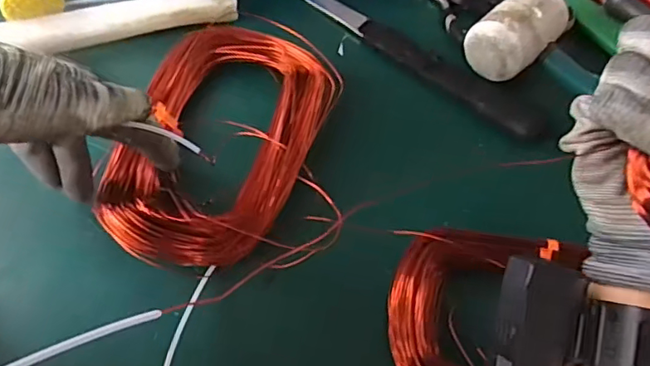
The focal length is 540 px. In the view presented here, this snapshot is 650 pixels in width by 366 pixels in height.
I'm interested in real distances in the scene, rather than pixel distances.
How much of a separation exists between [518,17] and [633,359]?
0.751 feet

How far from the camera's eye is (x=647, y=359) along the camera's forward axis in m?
0.259

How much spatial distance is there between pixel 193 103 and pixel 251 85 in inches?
1.82

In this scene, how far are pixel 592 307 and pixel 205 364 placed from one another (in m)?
0.210

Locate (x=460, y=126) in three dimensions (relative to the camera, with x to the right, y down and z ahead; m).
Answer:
(0.099, -0.042, 0.407)

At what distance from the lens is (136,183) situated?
13.66 inches

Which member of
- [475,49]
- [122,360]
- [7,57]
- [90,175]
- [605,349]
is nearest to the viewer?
[7,57]

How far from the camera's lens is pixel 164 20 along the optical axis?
0.411m

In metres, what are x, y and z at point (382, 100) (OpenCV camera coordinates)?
(0.043, -0.063, 0.416)

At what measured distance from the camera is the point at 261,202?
34.6 cm

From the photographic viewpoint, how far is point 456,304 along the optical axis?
1.107 ft

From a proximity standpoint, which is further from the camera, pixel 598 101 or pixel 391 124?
pixel 391 124

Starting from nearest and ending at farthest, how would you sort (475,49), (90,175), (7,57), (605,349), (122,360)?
1. (7,57)
2. (605,349)
3. (122,360)
4. (90,175)
5. (475,49)

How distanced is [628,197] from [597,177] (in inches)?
0.68

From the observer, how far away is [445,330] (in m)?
0.331

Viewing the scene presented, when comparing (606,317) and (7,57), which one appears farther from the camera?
(606,317)

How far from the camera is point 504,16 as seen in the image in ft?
1.255

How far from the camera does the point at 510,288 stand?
27.4cm

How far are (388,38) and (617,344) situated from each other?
27.2cm

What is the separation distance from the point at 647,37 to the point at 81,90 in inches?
10.59

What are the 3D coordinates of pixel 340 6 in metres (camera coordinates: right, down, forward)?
(0.013, -0.147, 0.455)

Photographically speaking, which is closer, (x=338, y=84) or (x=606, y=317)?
(x=606, y=317)

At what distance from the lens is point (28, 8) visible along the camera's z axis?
394 mm
